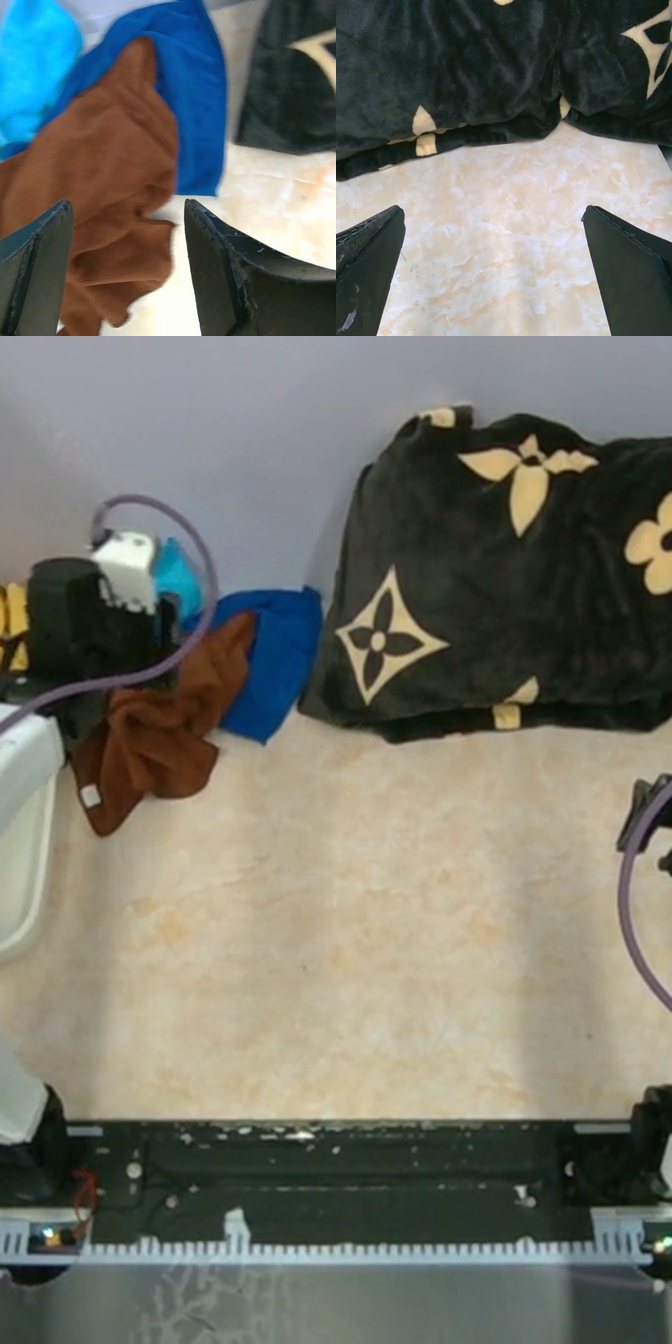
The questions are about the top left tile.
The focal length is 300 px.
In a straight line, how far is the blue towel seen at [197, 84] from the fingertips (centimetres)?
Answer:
Approx. 25.2 centimetres
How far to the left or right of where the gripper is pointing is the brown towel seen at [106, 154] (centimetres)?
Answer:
2.0 centimetres to the left
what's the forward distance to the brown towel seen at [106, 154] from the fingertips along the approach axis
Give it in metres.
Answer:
Approx. 0.105 metres
